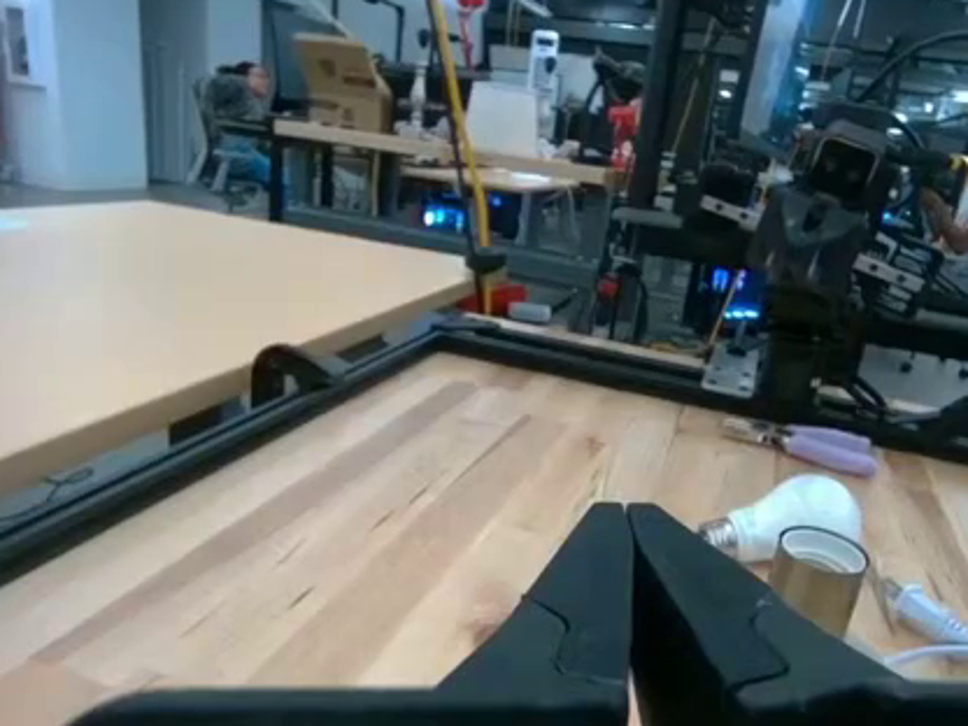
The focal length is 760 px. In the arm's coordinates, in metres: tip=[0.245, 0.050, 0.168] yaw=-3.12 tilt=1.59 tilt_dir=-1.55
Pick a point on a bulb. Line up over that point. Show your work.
Bulb: at (810, 501)
Spot straight below the gripper: below the image
Gap right in the image ≈ 0.158 m
Gap up in the image ≈ 0.308 m
Image right, in the arm's axes = (cos(yaw), sin(yaw)) = (cos(-3.12), sin(-3.12)) = (-1.000, -0.022)
Image up, in the arm's axes = (-sin(yaw), cos(yaw)) = (0.022, -1.000)
Move = gap right × image right + gap up × image up = 0.158 × (-1.000, -0.022) + 0.308 × (0.022, -1.000) = (-0.151, -0.311) m
New position = tip + move = (0.245, 0.050) + (-0.151, -0.311) = (0.094, -0.261) m
Distance to move = √((-0.151)² + (-0.311)²) = 0.346 m
Lined up before the move (within 0.02 m)? 0.346 ≥ 0.02, so no
